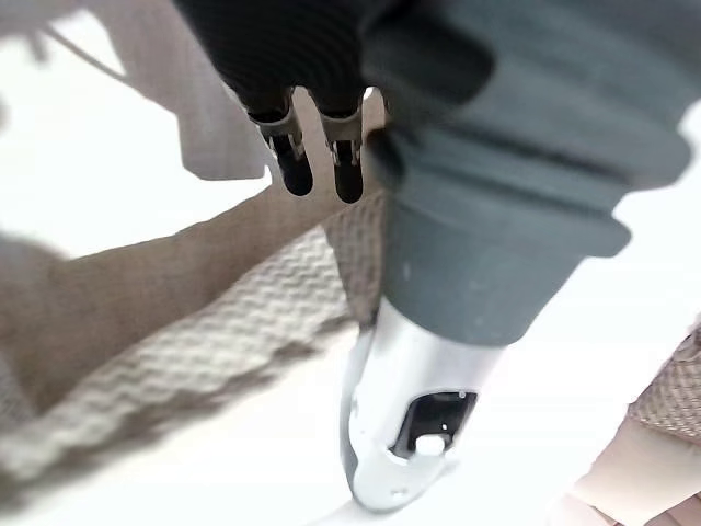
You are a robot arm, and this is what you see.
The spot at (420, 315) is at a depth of 3.5 inches.
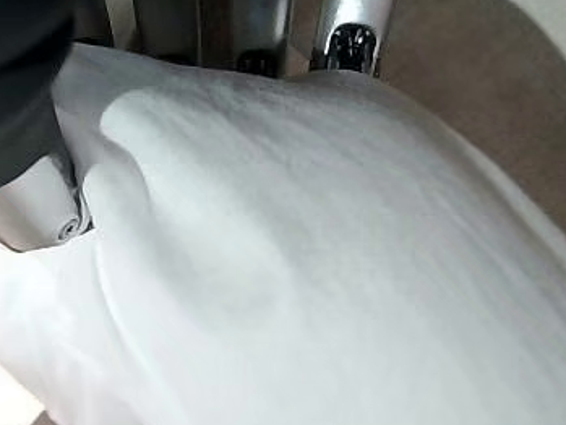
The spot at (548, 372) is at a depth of 3.4 inches.
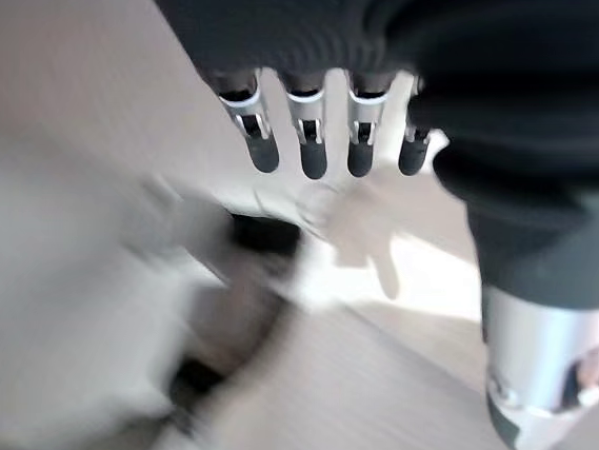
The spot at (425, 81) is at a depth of 2.8 inches.
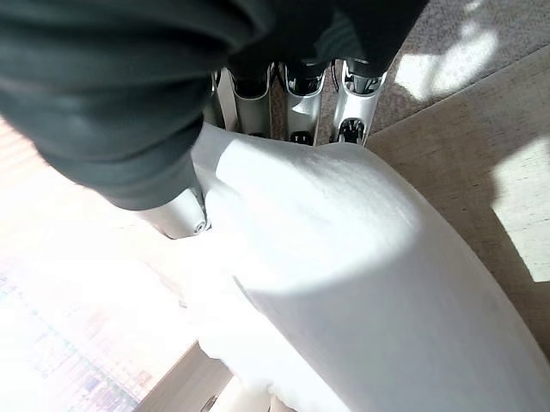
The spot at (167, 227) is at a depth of 3.3 inches.
